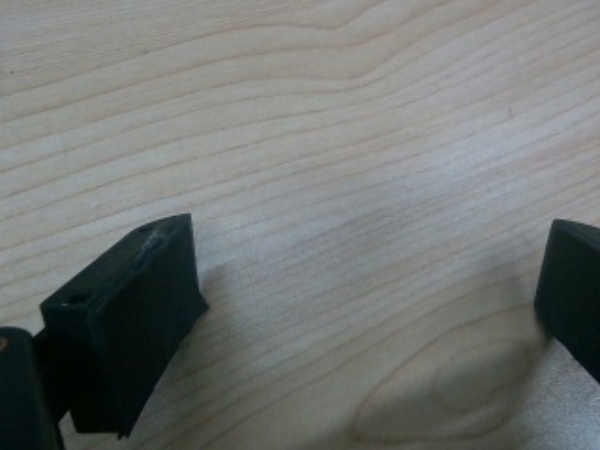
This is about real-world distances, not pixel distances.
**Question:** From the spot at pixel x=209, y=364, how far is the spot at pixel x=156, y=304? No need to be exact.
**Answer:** Approximately 3 cm

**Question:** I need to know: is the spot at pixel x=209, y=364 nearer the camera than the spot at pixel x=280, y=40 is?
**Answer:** Yes

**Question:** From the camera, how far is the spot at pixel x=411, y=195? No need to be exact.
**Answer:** Approximately 11 cm

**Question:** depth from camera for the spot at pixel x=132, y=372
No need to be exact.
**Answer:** Approximately 7 cm

